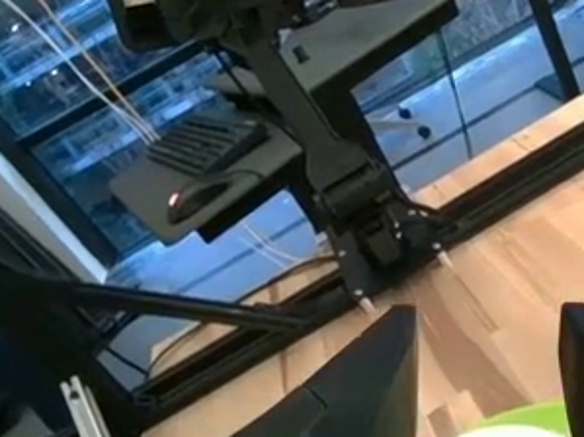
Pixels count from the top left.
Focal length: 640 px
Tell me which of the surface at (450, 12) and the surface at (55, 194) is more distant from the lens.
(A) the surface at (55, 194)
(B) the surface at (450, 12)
(A) the surface at (55, 194)
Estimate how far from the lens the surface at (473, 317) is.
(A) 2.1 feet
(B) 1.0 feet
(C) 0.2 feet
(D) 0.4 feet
(A) 2.1 feet
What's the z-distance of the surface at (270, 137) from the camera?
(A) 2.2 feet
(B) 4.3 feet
(B) 4.3 feet
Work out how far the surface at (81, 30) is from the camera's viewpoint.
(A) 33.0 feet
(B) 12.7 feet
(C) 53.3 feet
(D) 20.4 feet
(B) 12.7 feet
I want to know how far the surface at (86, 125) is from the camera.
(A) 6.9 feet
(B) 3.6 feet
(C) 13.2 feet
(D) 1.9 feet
(C) 13.2 feet
